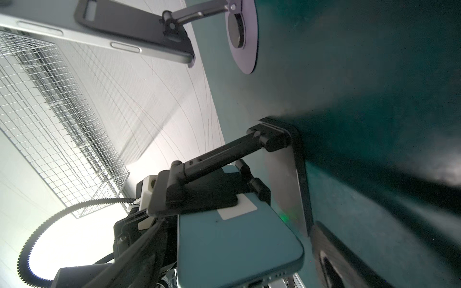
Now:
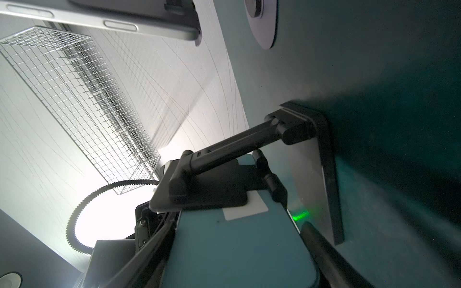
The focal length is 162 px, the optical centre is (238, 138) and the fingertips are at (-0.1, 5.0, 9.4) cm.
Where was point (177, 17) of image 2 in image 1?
[174, 43]
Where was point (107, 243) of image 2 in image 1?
[74, 269]
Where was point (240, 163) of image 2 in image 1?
[226, 171]
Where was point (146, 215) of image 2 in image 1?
[127, 231]
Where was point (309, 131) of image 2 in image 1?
[285, 141]
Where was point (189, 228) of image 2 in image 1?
[189, 229]
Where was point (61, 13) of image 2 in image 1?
[71, 33]
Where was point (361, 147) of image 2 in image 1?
[325, 152]
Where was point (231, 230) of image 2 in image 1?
[227, 228]
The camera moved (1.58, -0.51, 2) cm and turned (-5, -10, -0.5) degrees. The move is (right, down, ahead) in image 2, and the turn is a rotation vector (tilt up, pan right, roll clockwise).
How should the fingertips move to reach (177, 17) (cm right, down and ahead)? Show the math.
In image 1: (174, 43)
Lens distortion: small
Corrected for the turn = (174, 43) rotated by (5, 10, 0.5) degrees = (203, 28)
Disparity in x = 203 - 177 = 26 px
Pixels from centre = 203 - 238 = -35 px
Depth = (focal length * move right - pixels from centre * move ahead) / disparity = (162 * 1.58 - (-35) * 2) / 26 = (255.96 - (-70)) / 26 = 325.96 / 26 = 12.5 cm
Right of the camera ≈ -4.8 cm
Down from the camera ≈ -8.8 cm
From the fingertips = (right, down, depth) - fingertips = (-4.8, -8.8, 12.5) - (-0.1, 5.0, 9.4) = (-4.7, -13.8, 3.1) cm
Would closing now pinch that exact spot? no
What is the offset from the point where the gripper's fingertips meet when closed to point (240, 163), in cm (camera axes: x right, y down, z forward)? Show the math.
In image 1: (226, 171)
Lens distortion: small
Corrected for the turn = (226, 171) rotated by (5, 10, 0.5) degrees = (254, 157)
Disparity in x = 254 - 240 = 14 px
Pixels from centre = 254 - 238 = 16 px
Depth = (focal length * move right - pixels from centre * move ahead) / disparity = (162 * 1.58 - 16 * 2) / 14 = (255.96 - 32) / 14 = 223.96 / 14 = 16.0 cm
Right of the camera ≈ 0.2 cm
Down from the camera ≈ 2.3 cm
From the fingertips = (right, down, depth) - fingertips = (0.2, 2.3, 16.0) - (-0.1, 5.0, 9.4) = (0.3, -2.7, 6.6) cm
Would closing now pinch that exact spot? no
